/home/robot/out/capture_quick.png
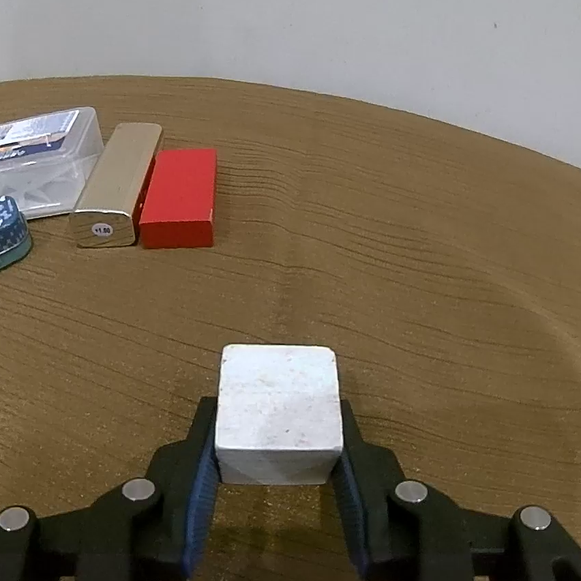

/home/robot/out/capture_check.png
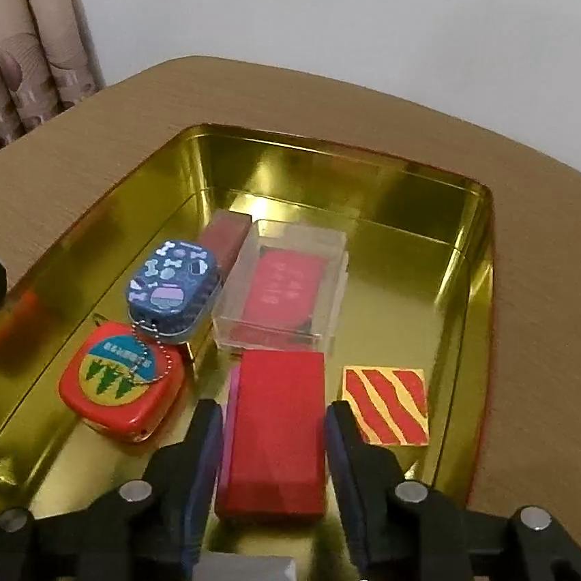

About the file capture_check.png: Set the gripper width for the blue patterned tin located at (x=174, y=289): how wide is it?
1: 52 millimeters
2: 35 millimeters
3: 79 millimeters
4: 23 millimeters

2: 35 millimeters

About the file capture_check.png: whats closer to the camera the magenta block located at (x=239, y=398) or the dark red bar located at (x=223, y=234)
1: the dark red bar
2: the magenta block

2: the magenta block

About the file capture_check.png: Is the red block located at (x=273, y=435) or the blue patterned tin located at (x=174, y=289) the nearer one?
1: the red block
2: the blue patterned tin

1: the red block

